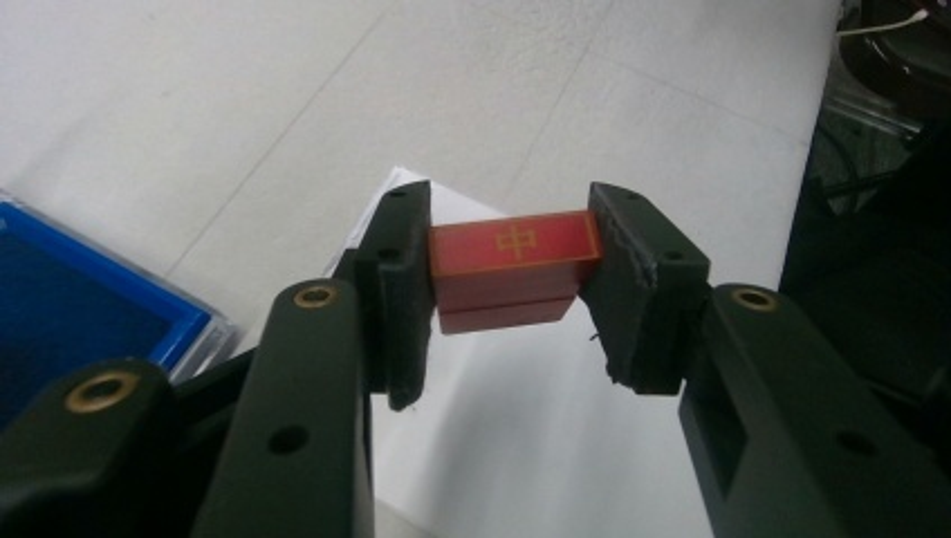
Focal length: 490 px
Operator: How wide must the gripper open to fit around the small red box? Give it in cm.
Robot: 3.4 centimeters
Operator: What depth would a depth sensor at the camera report for the small red box? Give it in cm.
Robot: 9.9 centimeters
